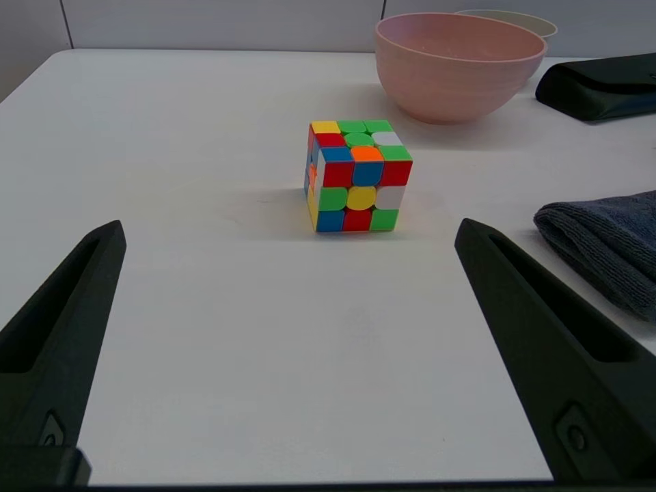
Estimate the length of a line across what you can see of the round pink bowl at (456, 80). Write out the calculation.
Actual span ~ 13.0 cm
Opposite edges: (377, 68), (536, 68)
Apparent span = 536 - 377 = 159 px
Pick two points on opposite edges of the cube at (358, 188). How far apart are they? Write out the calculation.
Actual span ~ 7.5 cm
Opposite edges: (358, 120), (358, 231)
Apparent span = 231 - 120 = 111 px
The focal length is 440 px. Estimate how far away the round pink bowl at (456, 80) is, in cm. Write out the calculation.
Distance = focal length * actual span / apparent span = 440 * 13.0 / 159 = 36.0 cm
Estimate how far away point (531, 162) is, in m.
0.375
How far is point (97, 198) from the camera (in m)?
0.328
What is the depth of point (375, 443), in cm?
19.3
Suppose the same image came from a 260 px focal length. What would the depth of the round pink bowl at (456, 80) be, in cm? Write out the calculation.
Distance = focal length * actual span / apparent span = 260 * 13.0 / 159 = 21.3 cm
